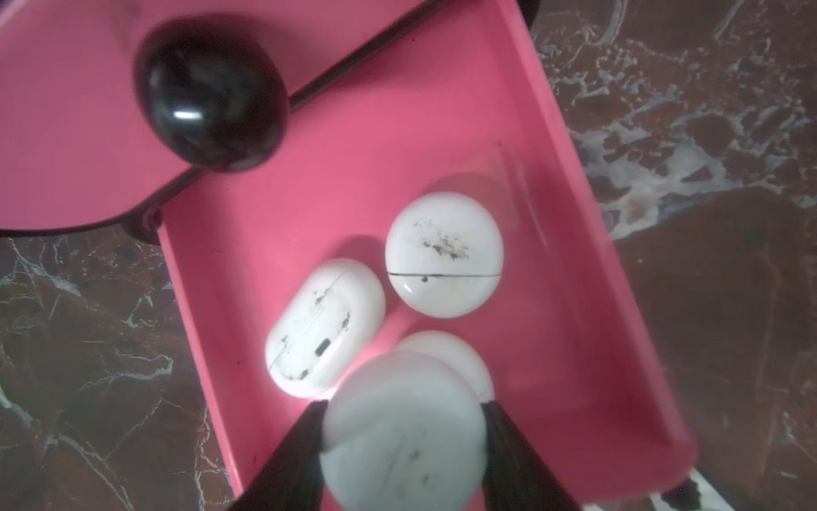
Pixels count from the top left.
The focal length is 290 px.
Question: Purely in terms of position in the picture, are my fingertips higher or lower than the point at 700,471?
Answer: higher

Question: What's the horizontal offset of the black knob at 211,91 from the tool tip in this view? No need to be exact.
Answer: left by 4 cm

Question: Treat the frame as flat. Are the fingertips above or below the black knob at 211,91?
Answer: below

